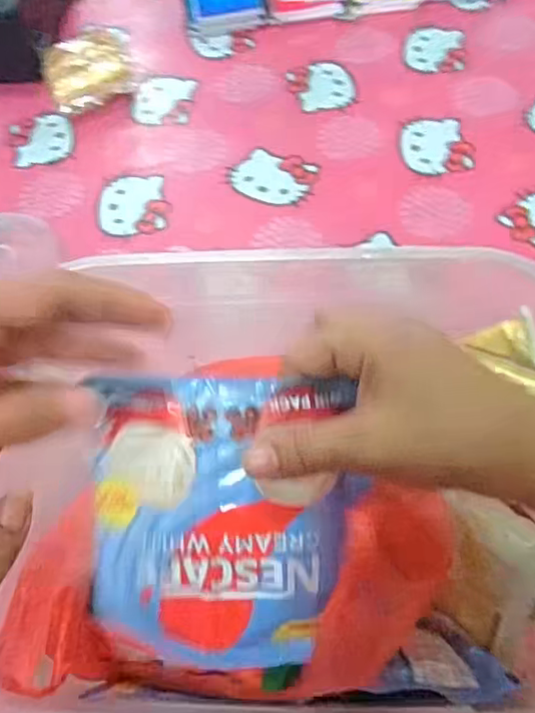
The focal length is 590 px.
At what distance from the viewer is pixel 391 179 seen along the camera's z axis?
60.0 centimetres

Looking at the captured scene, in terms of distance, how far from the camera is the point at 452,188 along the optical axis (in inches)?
23.31

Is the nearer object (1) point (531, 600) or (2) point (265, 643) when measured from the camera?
(2) point (265, 643)

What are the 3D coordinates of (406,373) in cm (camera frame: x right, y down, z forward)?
(5.2, 0.6, 22.3)

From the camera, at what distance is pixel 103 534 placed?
0.873 feet

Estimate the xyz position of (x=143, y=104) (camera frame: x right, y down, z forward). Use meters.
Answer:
(-0.141, -0.287, 0.662)

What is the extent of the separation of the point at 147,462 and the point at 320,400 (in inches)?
3.10

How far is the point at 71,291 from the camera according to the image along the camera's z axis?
0.217m

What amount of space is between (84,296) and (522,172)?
0.523m

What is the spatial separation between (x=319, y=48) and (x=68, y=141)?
314 millimetres

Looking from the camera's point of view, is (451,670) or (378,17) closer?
(451,670)

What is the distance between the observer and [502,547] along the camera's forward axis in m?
0.327

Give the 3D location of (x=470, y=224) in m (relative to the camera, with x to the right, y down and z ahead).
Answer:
(0.193, -0.125, 0.565)

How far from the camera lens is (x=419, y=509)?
254 mm

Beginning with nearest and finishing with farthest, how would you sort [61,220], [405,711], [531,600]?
[405,711] < [531,600] < [61,220]

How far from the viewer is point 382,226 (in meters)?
0.571

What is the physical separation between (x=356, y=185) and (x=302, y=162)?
0.064m

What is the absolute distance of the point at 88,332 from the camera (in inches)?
10.03

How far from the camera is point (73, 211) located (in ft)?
1.954

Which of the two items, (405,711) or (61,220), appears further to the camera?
(61,220)

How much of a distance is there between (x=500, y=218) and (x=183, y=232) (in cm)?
30.6

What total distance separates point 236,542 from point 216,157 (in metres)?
0.472

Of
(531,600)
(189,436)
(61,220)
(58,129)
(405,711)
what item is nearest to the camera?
(189,436)
